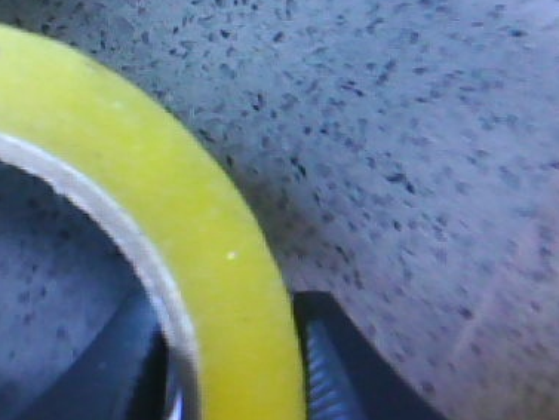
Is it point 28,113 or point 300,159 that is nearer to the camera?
point 28,113

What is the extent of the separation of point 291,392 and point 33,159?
4.5 cm

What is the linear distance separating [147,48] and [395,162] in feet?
0.189

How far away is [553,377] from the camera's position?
0.165 metres

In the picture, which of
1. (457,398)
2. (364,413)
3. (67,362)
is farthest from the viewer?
(457,398)

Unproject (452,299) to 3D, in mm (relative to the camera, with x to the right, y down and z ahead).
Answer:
(37, 19, 161)

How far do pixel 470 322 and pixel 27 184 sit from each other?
0.097 metres

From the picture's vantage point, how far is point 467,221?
0.162 m

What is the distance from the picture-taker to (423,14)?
15.8 cm

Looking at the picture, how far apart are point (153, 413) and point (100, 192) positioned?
31mm

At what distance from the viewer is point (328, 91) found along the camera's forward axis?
15.5 centimetres

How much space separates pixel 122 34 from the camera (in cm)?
14.5

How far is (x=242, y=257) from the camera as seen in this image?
95mm

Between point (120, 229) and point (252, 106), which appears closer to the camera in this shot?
point (120, 229)

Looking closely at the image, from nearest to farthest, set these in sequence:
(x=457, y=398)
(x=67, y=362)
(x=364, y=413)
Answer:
(x=364, y=413) → (x=67, y=362) → (x=457, y=398)

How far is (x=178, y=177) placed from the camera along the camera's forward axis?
93 mm

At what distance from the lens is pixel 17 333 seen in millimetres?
139

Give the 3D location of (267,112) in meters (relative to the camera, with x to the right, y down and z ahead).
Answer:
(-0.002, -0.021, 0.152)

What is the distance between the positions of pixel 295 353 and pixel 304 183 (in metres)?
0.062

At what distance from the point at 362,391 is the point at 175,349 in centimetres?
2.5

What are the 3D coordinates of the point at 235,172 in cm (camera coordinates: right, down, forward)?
(-0.9, -0.8, 15.0)

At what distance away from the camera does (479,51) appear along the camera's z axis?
0.161 m

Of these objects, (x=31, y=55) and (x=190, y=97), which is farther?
(x=190, y=97)
